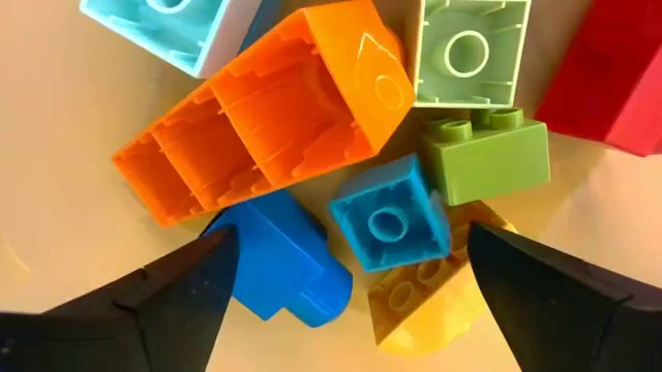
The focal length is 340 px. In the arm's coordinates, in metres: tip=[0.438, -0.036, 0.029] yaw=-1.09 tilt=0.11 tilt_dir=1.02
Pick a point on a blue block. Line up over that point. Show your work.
Blue block: pixel (387, 211)
Going straight down, the gripper lands at: (361, 233)
Error right in the picture: about 0.008 m
Error up in the picture: about 0.009 m
Picture right, in the arm's axes = (cos(yaw), sin(yaw)) = (cos(-1.09), sin(-1.09)) = (0.462, -0.887)
Picture up, in the arm's axes = (-sin(yaw), cos(yaw)) = (0.887, 0.462)
Move = error right * picture right + error up * picture up = 0.008 * (0.462, -0.887) + 0.009 * (0.887, 0.462) = (0.012, -0.003) m
Target = tip + move = (0.438, -0.036) + (0.012, -0.003) = (0.450, -0.039) m
Length of the move = sqrt(0.012^2 + (-0.003)^2) = 0.012 m
Lined up already (within 0.02 m)? 0.012 < 0.02, so yes
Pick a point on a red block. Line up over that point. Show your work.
Red block: pixel (601, 106)
Going straight down, the gripper lands at: (361, 233)
Error right in the picture: about 0.071 m
Error up in the picture: about 0.043 m
Picture right, in the arm's axes = (cos(yaw), sin(yaw)) = (cos(-1.09), sin(-1.09)) = (0.462, -0.887)
Picture up, in the arm's axes = (-sin(yaw), cos(yaw)) = (0.887, 0.462)
Move = error right * picture right + error up * picture up = 0.071 * (0.462, -0.887) + 0.043 * (0.887, 0.462) = (0.071, -0.043) m
Target = tip + move = (0.438, -0.036) + (0.071, -0.043) = (0.509, -0.079) m
Length of the move = sqrt(0.071^2 + (-0.043)^2) = 0.083 m
Lined up already (within 0.02 m)? 0.083 >= 0.02, so no
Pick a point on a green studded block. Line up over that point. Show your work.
Green studded block: pixel (486, 153)
Going straight down, the gripper lands at: (361, 233)
Error right in the picture: about 0.038 m
Error up in the picture: about 0.029 m
Picture right, in the arm's axes = (cos(yaw), sin(yaw)) = (cos(-1.09), sin(-1.09)) = (0.462, -0.887)
Picture up, in the arm's axes = (-sin(yaw), cos(yaw)) = (0.887, 0.462)
Move = error right * picture right + error up * picture up = 0.038 * (0.462, -0.887) + 0.029 * (0.887, 0.462) = (0.043, -0.020) m
Target = tip + move = (0.438, -0.036) + (0.043, -0.020) = (0.481, -0.056) m
Length of the move = sqrt(0.043^2 + (-0.020)^2) = 0.047 m
Lined up already (within 0.02 m)? 0.047 >= 0.02, so no
